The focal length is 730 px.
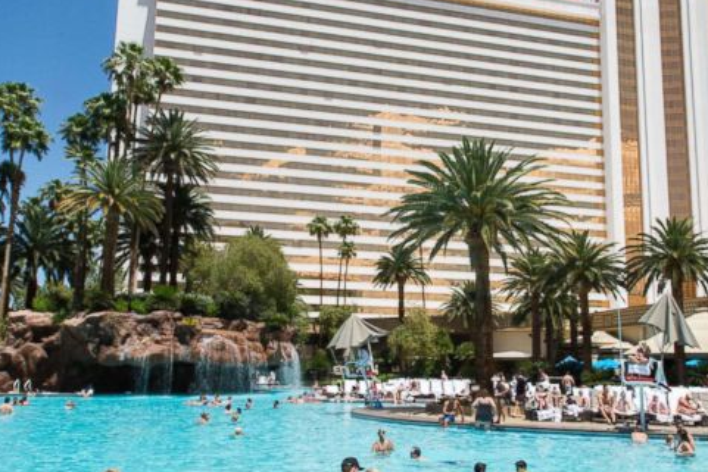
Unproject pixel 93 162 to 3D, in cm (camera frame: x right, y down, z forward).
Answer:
(-1671, -470, 4797)

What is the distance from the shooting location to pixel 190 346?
42590mm

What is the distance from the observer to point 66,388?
137ft

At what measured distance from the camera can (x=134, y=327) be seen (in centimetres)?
4165

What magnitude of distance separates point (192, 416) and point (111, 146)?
29.8 metres

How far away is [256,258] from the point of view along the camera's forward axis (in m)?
54.9

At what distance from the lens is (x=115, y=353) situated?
4090 centimetres

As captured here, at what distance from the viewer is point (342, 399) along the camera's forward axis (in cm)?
3843

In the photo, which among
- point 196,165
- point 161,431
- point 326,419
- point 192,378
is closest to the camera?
point 161,431

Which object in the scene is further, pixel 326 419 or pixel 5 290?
pixel 5 290

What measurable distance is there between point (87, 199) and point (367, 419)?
2597cm

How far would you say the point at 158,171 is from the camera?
175 ft

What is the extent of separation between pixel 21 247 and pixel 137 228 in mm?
13467

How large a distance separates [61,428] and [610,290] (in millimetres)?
34839

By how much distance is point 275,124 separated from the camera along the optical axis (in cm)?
8081

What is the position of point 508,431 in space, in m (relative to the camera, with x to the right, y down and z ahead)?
(5.11, 6.45, 23.50)

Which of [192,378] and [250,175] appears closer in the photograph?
[192,378]

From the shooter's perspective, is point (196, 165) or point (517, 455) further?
point (196, 165)

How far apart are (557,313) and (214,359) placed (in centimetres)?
2494

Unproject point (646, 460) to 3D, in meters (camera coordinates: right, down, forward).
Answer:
(7.12, 5.47, 17.14)

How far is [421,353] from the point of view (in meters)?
58.5

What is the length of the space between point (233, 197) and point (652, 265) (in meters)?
45.4

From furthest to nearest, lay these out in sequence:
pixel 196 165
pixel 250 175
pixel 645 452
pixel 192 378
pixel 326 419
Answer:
pixel 250 175
pixel 196 165
pixel 192 378
pixel 326 419
pixel 645 452
